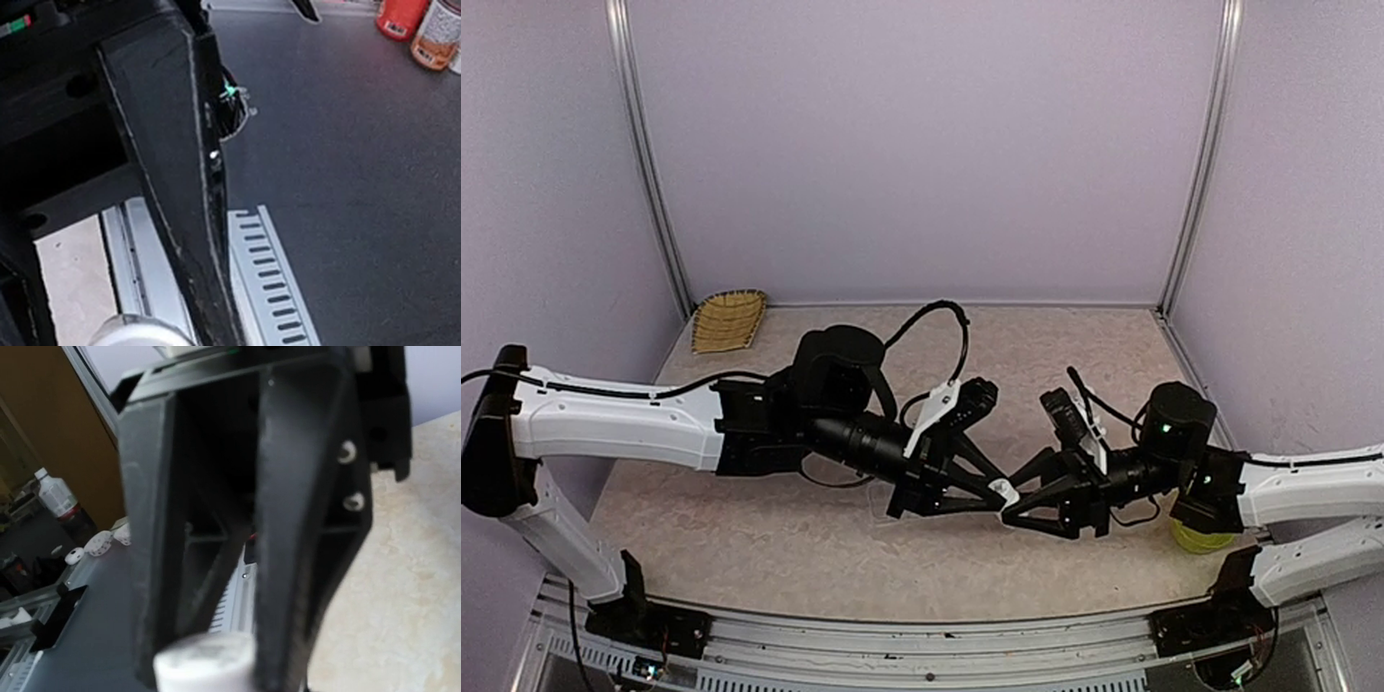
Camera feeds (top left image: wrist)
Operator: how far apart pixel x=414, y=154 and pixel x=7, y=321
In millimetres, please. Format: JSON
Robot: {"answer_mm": 503}
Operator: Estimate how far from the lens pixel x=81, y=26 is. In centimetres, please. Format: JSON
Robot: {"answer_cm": 11.5}
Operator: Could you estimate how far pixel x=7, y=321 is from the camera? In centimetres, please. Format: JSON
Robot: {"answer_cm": 10.4}
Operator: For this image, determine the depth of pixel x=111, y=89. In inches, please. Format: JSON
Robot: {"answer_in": 4.3}
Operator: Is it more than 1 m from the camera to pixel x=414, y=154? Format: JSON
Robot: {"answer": false}
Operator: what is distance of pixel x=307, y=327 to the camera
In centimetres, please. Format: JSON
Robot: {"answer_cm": 39.0}
